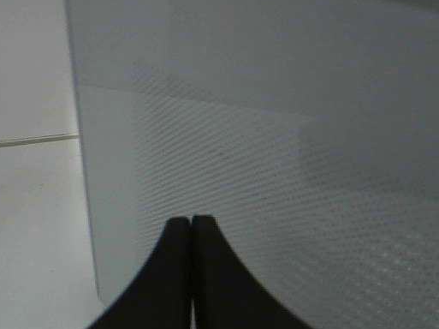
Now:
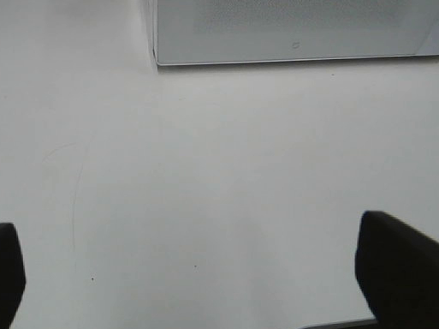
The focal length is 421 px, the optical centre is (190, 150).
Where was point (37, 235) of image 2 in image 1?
out of view
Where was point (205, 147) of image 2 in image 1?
out of view
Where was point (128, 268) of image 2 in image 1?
out of view
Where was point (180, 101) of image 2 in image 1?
out of view
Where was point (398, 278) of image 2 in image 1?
on the gripper
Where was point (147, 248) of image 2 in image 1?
out of view
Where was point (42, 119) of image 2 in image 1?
out of view
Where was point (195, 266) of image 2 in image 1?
out of view
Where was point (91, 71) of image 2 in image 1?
out of view
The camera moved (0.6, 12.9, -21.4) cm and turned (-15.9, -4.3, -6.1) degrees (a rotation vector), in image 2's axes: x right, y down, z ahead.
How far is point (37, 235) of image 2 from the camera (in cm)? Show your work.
In image 1: out of view, so can't triangulate
Depth ≈ 38.3 cm
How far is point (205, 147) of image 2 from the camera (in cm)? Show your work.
In image 1: out of view, so can't triangulate
Depth ≈ 46.3 cm
